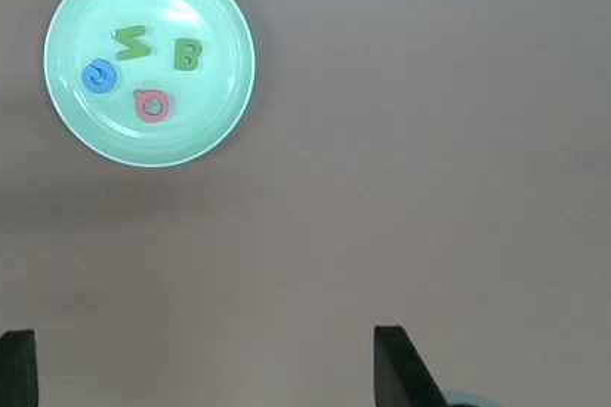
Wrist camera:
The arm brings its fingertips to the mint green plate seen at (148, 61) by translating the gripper 78 mm to the left, 80 mm up and 409 mm forward.
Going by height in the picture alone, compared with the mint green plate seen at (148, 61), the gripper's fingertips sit lower.
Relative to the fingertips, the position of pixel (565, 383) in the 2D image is lower.
